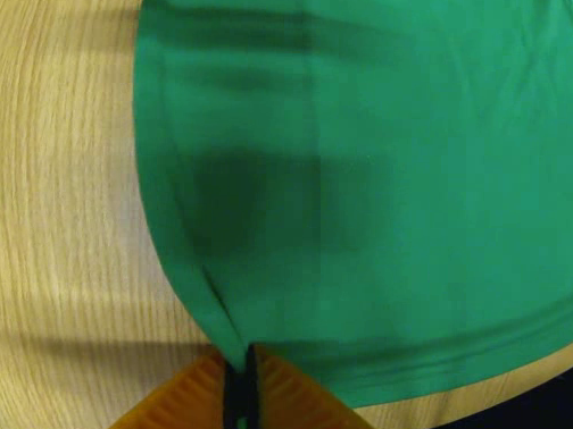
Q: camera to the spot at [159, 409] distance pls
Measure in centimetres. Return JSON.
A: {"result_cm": 9.2}
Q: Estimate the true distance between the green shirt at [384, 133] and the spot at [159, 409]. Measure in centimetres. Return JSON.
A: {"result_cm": 14.7}
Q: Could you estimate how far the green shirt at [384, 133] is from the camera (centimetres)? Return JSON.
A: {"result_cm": 15.1}
